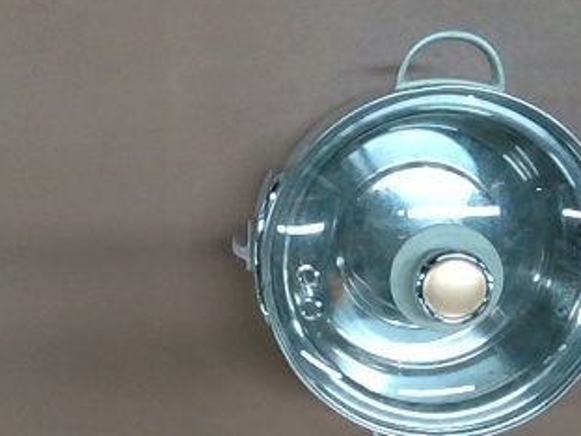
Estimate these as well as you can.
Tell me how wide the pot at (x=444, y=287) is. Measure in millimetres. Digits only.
240
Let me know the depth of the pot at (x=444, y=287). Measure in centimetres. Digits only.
43.1
